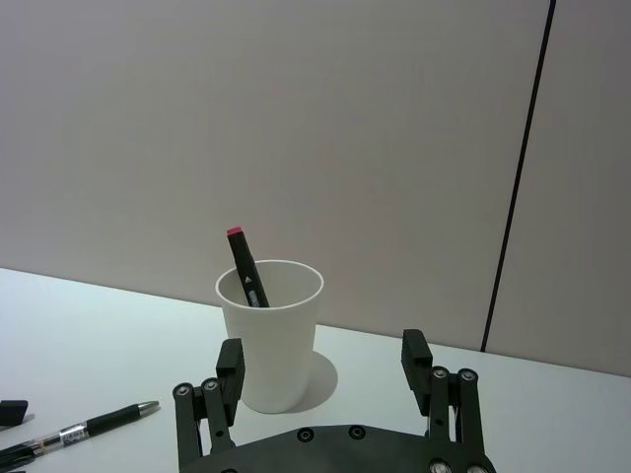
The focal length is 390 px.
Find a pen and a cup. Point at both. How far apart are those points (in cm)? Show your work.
Pen: pixel (21, 453), depth ≈ 28.9 cm
Cup: pixel (277, 334), depth ≈ 29.0 cm
Offset in the image plane ≈ 21.2 cm
Depth offset = 29.0 - 28.9 = 0.1 cm
Total distance = √(offset in the image plane² + depth offset²) = √(21.2² + 0.1²) = 21.2 cm
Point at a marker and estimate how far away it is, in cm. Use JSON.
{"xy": [244, 261], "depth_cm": 33.5}
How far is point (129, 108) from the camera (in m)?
0.432
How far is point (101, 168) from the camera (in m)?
0.475
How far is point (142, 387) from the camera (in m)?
0.364
